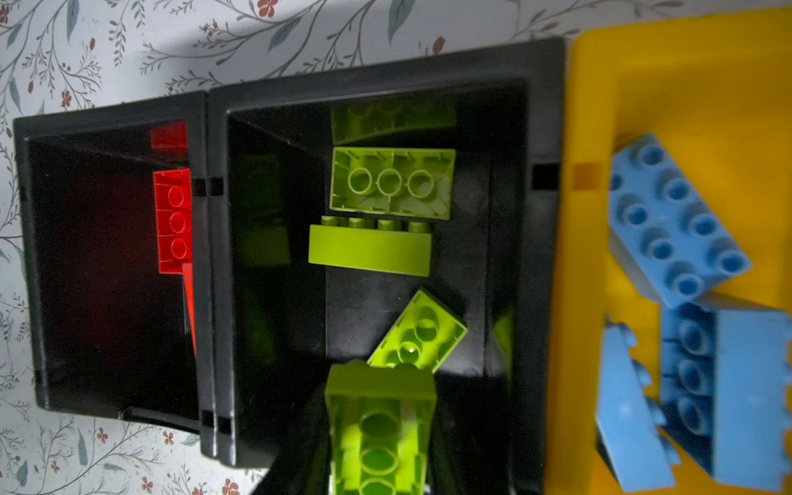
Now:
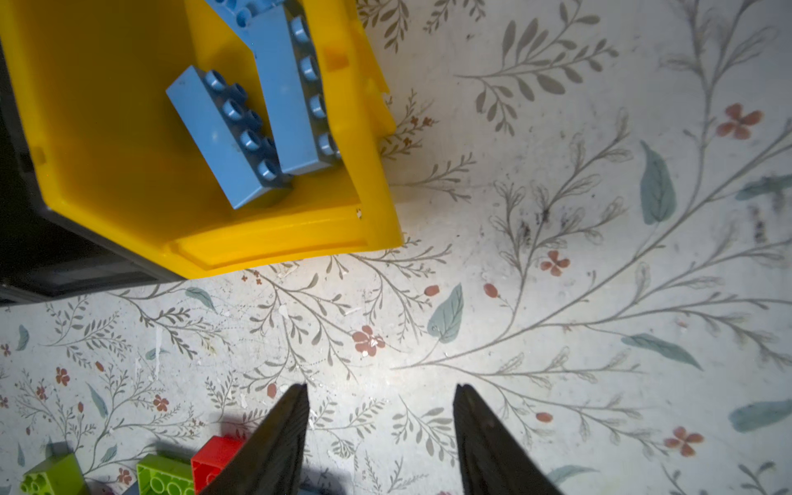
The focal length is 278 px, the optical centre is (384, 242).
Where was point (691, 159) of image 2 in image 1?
out of view
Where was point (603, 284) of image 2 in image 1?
out of view
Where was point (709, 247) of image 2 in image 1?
out of view
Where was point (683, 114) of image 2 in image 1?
out of view
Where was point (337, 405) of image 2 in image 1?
out of view
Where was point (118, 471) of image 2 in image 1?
out of view
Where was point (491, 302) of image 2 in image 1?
out of view
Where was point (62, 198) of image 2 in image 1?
out of view
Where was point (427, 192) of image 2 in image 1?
out of view
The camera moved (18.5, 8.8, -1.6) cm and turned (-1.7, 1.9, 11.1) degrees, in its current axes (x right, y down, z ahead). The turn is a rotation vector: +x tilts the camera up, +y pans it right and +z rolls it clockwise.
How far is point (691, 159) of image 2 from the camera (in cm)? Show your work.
Match in image 1: out of view, so can't triangulate
Estimated depth ≈ 12.3 cm
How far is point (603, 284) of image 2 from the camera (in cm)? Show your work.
Match in image 1: out of view, so can't triangulate
Estimated depth ≈ 13.7 cm
